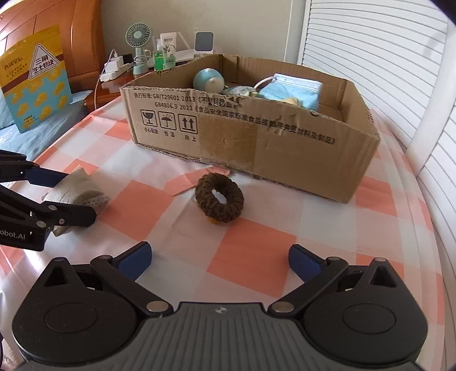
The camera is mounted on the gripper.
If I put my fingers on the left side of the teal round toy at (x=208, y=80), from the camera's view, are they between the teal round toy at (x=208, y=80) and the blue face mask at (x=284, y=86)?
no
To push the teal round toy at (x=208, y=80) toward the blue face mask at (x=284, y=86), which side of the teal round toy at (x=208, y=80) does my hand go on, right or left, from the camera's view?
left
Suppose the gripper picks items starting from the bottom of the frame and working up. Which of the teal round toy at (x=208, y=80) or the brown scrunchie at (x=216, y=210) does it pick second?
the teal round toy
